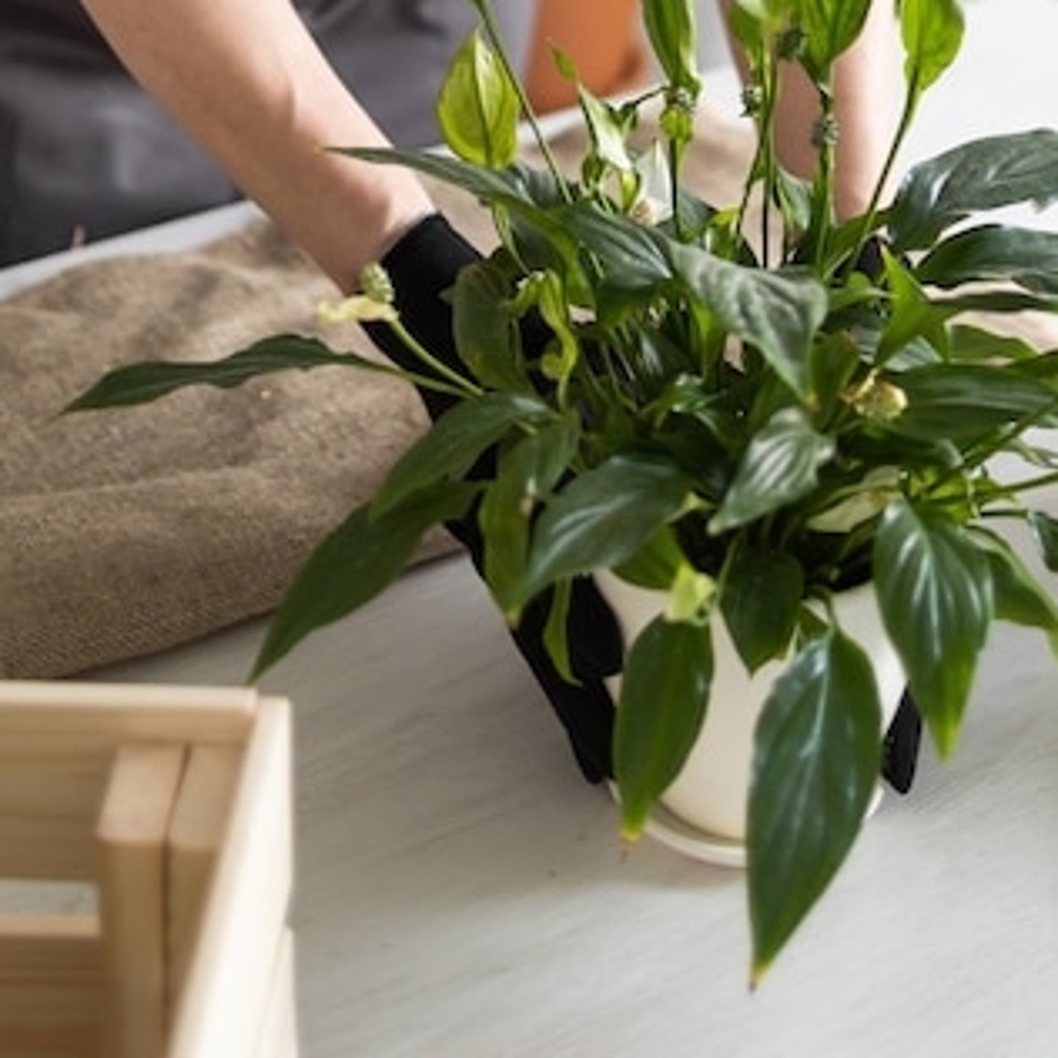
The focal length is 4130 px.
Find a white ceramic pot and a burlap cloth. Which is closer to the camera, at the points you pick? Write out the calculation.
White ceramic pot: at (734, 721), depth: about 181.7 cm
Burlap cloth: at (51, 487), depth: about 208.7 cm
Depths: 181.7 < 208.7
Closer: white ceramic pot
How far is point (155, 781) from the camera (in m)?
1.52
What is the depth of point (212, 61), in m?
2.08
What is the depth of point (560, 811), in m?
1.90
